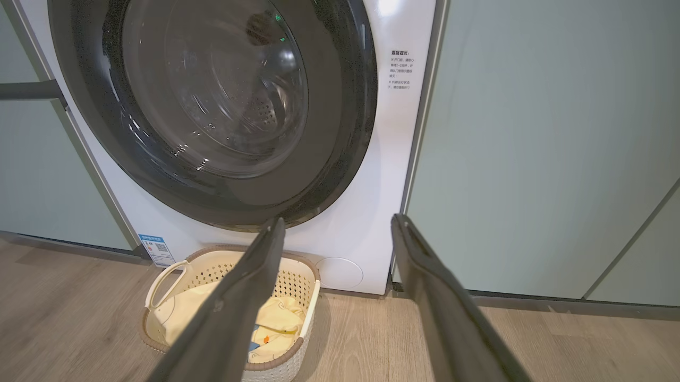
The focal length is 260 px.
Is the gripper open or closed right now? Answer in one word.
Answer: Open
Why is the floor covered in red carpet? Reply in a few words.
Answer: It's light brown, wood-look flooring.
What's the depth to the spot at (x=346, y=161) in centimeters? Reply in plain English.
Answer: It's about 36.8 centimeters away.
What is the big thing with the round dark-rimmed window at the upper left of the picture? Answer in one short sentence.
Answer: It is a white front-loading laundry machine.
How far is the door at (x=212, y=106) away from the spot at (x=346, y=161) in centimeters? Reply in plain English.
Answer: Approximately 24.3 centimeters.
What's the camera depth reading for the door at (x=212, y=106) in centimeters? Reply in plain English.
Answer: Its depth is about 42.0 centimeters.
